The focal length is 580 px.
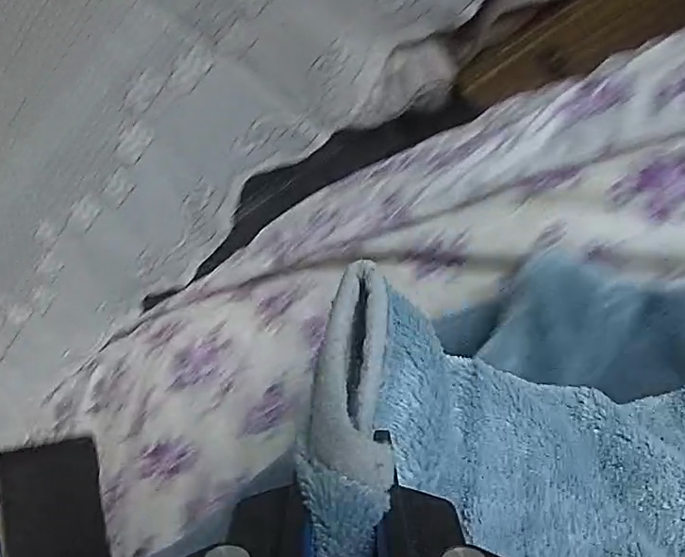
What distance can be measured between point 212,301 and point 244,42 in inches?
10.25

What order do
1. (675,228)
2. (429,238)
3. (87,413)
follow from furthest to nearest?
(87,413), (429,238), (675,228)

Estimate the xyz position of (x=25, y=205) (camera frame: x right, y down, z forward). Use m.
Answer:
(-0.400, -0.095, 0.654)

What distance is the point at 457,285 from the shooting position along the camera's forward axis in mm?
339

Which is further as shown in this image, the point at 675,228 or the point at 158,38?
the point at 158,38

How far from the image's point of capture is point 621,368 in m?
0.214

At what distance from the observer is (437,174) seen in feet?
1.267

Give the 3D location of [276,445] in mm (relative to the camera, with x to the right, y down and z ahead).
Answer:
(-42, 107, 364)

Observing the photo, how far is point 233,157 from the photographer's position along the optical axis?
622 mm

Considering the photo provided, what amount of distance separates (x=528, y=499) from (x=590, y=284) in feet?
0.423

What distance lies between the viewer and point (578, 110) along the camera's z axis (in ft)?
1.045

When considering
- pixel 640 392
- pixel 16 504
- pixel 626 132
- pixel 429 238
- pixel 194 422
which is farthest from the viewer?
pixel 194 422

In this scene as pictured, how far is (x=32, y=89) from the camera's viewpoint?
0.573 metres

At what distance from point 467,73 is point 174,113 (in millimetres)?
308

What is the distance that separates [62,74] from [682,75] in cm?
59.1

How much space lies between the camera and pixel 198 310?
55.9cm

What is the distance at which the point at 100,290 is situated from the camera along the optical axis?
28.48 inches

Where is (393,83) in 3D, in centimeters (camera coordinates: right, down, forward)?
(5.0, -19.0, 54.5)

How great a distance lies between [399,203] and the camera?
0.401 metres

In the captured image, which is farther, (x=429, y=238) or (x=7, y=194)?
(x=7, y=194)

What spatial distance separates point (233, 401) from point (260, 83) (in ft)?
1.067

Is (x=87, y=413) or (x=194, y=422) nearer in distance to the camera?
(x=194, y=422)

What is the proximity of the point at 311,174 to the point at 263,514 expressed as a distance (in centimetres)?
54.9
